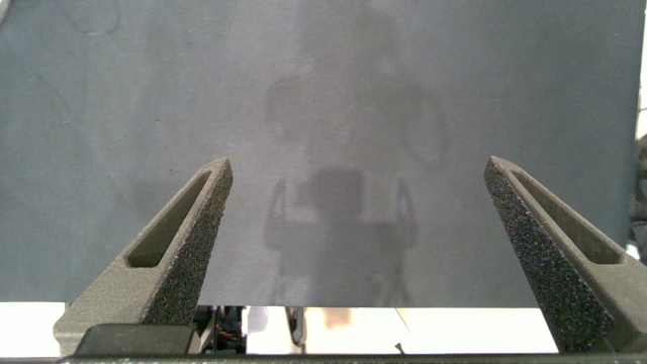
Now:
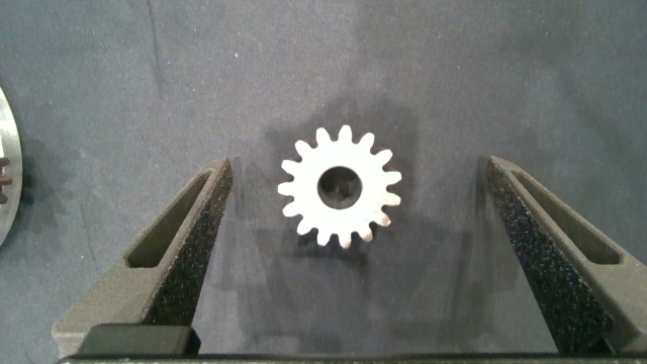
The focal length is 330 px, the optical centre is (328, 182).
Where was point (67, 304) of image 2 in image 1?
[50, 36]
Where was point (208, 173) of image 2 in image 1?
on the gripper
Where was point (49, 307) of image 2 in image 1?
[40, 40]
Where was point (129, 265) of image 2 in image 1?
on the gripper
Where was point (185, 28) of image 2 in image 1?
out of view
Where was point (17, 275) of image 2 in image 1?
[18, 25]
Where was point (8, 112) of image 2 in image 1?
out of view
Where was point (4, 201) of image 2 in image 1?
out of view
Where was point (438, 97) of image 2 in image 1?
out of view
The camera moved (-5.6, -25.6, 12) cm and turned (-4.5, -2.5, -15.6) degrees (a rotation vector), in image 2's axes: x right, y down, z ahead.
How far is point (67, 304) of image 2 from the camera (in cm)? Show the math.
Match in image 1: (50, 36)
Lens distortion: small
Without the rotation = (50, 36) rotated by (4.5, 2.5, 15.6) degrees = (114, -60)
Shift in y = -60 - 304 = -364 px
Pixels from centre = -60 - 182 = -242 px
Depth = (focal length * move down - pixels from centre * move ahead) / shift = (330 * (-25.6) - (-242) * 12) / (-364) = (-8448 - (-2904)) / (-364) = -5544 / (-364) = 15.2 cm
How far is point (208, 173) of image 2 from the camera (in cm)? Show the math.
Match in image 1: it moves with the camera, so can't triangulate
Depth ~ 11.1 cm
